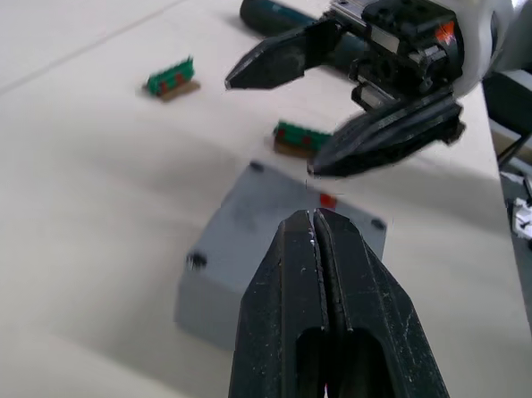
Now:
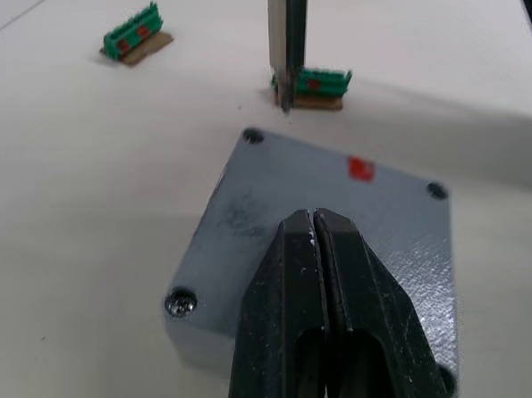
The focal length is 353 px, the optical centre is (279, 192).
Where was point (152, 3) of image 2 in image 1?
[189, 57]
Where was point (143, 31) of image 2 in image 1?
[179, 77]
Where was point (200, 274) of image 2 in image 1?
[213, 246]
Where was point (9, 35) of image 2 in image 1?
[75, 63]
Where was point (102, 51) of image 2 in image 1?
[145, 87]
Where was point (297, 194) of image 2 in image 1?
[282, 209]
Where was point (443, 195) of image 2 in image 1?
[382, 227]
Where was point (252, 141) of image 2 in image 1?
[255, 170]
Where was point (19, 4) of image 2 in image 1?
[84, 41]
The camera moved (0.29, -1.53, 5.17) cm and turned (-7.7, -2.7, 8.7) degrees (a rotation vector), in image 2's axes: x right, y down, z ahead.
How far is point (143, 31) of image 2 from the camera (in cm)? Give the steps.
In image 1: (179, 77)
Lens distortion: small
Corrected for the turn = (179, 77) rotated by (7.7, 2.7, -8.7) degrees = (172, 40)
Disparity in x = 172 − 143 = 29 px
Pixels from centre = 172 − 279 = -107 px
Depth = (focal length × move right − pixels from centre × move ahead) ÷ disparity = (353 × 0.29 − (-107) × 5.17) ÷ 29 = (102.37 − (-553.19)) ÷ 29 = 655.56 ÷ 29 = 22.6 cm
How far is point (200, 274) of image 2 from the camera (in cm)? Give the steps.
In image 1: (213, 246)
Lens distortion: small
Corrected for the turn = (213, 246) rotated by (7.7, 2.7, -8.7) degrees = (236, 206)
Disparity in y = 206 − 274 = -68 px
Pixels from centre = 206 − 192 = 14 px
Depth = (focal length × move down − pixels from centre × move ahead) ÷ disparity = (353 × (-1.53) − 14 × 5.17) ÷ (-68) = (-540.09 − 72.38) ÷ (-68) = -612.47 ÷ (-68) = 9.0 cm
